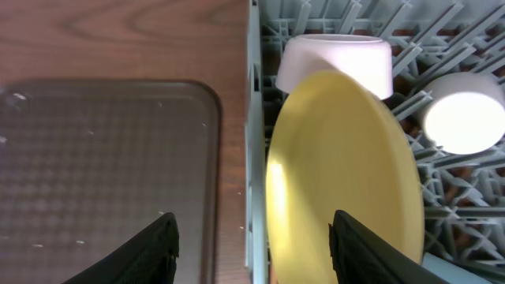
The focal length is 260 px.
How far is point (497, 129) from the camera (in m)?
0.212
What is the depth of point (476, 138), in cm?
21.8
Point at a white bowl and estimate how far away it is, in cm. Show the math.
Position in the image: (335, 58)
Edge pixels: (280, 61), (392, 68)
Span in the image = √((392 - 280)² + (68 - 61)²) = 112 px
Real span ≈ 10.1 cm
Distance = focal length · real span / span in the image = 260 · 10.1 / 112 = 23.4 cm
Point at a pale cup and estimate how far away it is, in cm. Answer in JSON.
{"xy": [463, 110], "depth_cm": 21.9}
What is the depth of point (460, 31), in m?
0.334
